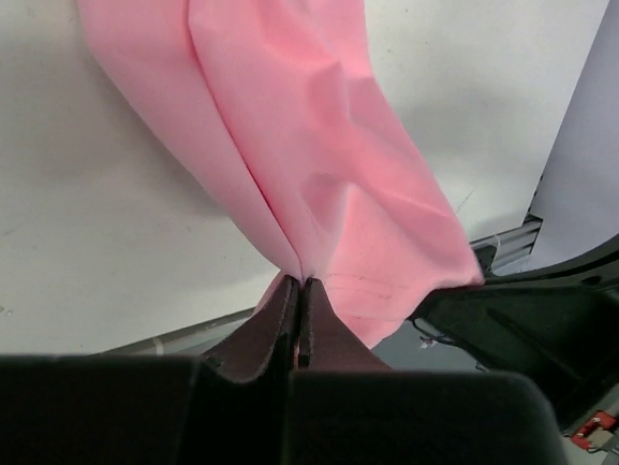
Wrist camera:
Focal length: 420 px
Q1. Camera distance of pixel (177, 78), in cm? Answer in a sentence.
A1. Relative to the camera, pixel (177, 78) sits at a depth of 19.7 centimetres.

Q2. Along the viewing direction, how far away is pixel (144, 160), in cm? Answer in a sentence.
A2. In this image, the depth of pixel (144, 160) is roughly 23.1 centimetres.

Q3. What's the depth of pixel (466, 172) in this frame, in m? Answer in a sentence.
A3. Measured from the camera, pixel (466, 172) is 0.479 metres away.

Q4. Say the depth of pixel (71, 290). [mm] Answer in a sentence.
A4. From the lens, pixel (71, 290) is about 233 millimetres away.

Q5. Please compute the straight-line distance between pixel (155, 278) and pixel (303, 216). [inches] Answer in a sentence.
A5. Measured in 3D, the distance from pixel (155, 278) to pixel (303, 216) is 5.8 inches.

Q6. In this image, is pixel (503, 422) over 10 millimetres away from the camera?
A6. yes

